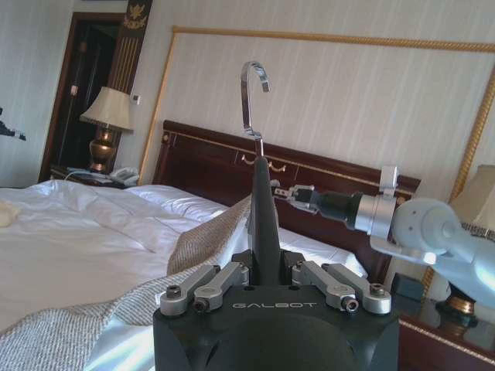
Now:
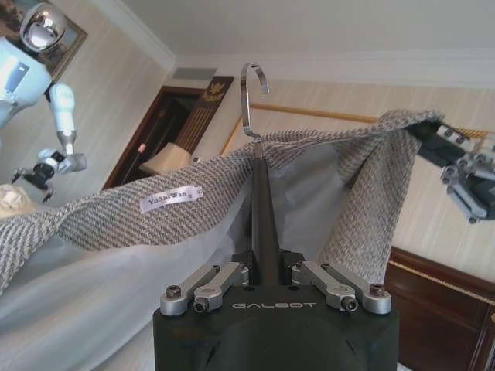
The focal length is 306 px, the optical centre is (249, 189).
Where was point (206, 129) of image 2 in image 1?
[137, 62]
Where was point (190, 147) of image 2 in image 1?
[126, 86]
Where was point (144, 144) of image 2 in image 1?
[75, 86]
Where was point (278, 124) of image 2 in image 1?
[211, 49]
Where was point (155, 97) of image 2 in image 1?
[69, 28]
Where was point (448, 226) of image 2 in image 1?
[367, 133]
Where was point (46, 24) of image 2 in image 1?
out of view
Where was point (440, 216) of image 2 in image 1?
[361, 125]
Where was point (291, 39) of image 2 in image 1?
out of view
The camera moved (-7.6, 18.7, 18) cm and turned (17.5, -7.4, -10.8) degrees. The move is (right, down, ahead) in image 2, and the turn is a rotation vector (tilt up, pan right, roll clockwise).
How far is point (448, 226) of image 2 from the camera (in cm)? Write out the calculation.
In image 1: (367, 133)
Lens distortion: small
Without the rotation = (367, 133) rotated by (-17.5, 7.4, 10.8) degrees = (415, 255)
Disparity in x = 415 - 448 = -33 px
Pixels from centre = 415 - 249 = 166 px
Depth = (focal length * move right - pixels from centre * move ahead) / disparity = (306 * (-7.6) - 166 * 18) / (-33) = (-2325.6 - 2988) / (-33) = -5313.6 / (-33) = 161.0 cm
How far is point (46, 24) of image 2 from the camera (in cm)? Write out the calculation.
In image 1: out of view, so can't triangulate
Estimated depth ~ 133.5 cm
